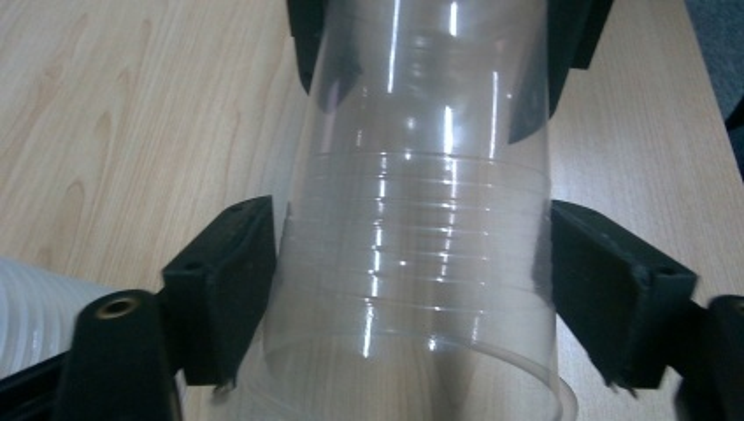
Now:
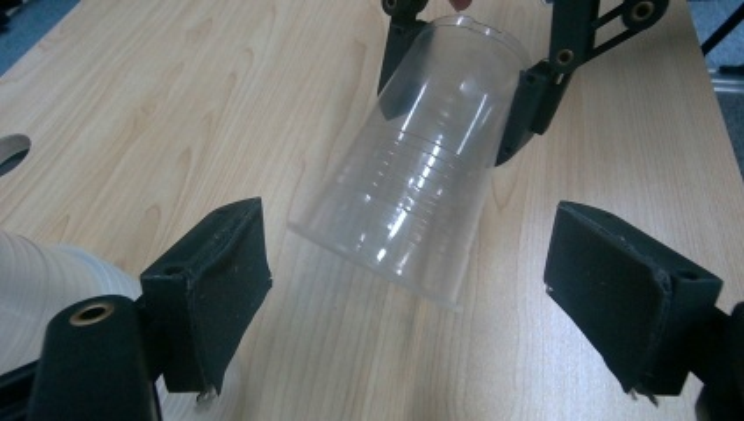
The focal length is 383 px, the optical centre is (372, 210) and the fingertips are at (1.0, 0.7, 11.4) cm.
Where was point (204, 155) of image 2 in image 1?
[125, 117]
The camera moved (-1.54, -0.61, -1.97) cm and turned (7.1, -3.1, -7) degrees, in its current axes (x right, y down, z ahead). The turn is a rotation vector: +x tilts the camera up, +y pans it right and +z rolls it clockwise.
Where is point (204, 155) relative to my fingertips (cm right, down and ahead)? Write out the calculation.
Same point in image 1: (125, 117)
Lens distortion: small
Corrected for the turn = (125, 117) rotated by (-7.1, 3.1, 7) degrees = (169, 142)
Disparity in x = 169 - 204 = -35 px
Pixels from centre = 169 - 372 = -203 px
Depth = (focal length * move right - pixels from centre * move ahead) / disparity = (383 * (-1.54) - (-203) * (-1.97)) / (-35) = (-589.82 - 399.91) / (-35) = -989.73 / (-35) = 28.3 cm
Right of the camera ≈ -12.5 cm
Down from the camera ≈ -4.2 cm
Offset = (right, down, depth) - fingertips = (-12.5, -4.2, 28.3) - (1.0, 0.7, 11.4) = (-13.5, -4.9, 16.9) cm
Between the fingers? no
